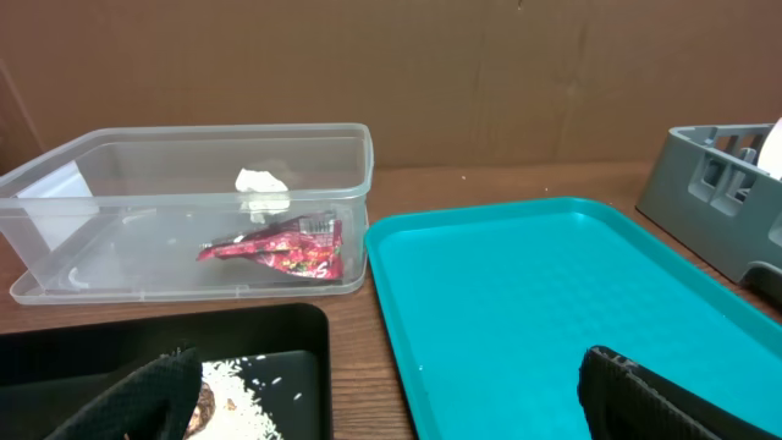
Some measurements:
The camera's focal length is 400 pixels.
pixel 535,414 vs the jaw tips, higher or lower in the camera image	lower
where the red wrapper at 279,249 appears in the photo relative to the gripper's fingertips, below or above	above
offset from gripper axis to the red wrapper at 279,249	3.8in to the left and 3.9in down
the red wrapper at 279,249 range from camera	13.2in
